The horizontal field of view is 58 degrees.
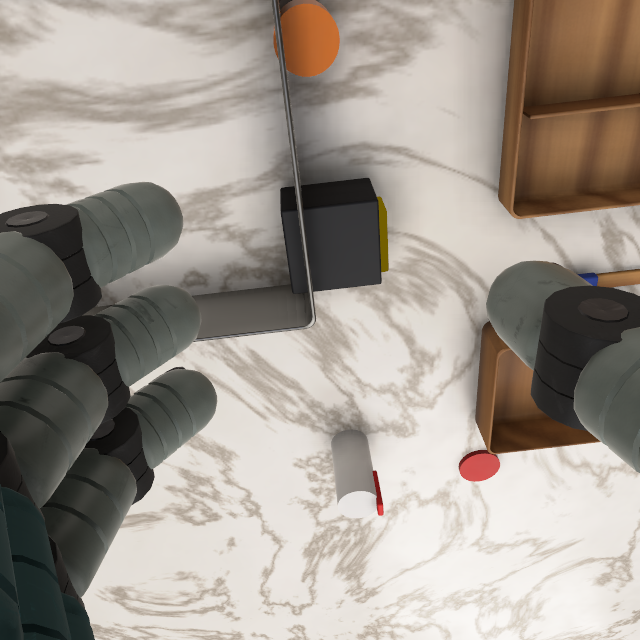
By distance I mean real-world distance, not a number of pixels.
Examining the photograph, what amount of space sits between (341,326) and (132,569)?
46.0cm

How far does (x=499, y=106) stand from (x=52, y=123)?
34.5cm

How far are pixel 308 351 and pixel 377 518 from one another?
0.28 metres

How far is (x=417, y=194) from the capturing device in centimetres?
48.8

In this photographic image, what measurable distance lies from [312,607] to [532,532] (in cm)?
32.9

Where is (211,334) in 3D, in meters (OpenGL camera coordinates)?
(-0.089, -0.012, -0.473)

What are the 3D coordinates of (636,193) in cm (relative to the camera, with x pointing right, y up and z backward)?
(26.5, 10.6, -48.1)

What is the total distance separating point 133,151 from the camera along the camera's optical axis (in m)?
0.45

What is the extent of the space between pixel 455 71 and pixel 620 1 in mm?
122

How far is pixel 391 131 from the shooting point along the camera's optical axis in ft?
1.50

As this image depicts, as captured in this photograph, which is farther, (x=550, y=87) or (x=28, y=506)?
(x=550, y=87)

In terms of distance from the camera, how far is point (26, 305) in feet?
0.43

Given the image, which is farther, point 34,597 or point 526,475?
point 526,475

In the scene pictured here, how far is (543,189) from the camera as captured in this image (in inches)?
19.22

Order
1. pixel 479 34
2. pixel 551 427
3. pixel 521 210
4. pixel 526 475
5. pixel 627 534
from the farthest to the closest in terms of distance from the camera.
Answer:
pixel 627 534, pixel 526 475, pixel 551 427, pixel 521 210, pixel 479 34

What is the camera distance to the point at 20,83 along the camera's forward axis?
420 mm

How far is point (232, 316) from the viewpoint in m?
0.49

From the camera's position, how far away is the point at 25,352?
0.14 m

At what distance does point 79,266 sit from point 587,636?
1.06 metres

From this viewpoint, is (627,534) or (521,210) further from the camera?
(627,534)

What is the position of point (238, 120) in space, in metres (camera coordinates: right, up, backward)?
(-0.063, 0.154, -0.444)

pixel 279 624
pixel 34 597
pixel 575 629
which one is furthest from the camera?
pixel 575 629

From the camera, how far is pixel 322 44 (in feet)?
1.25
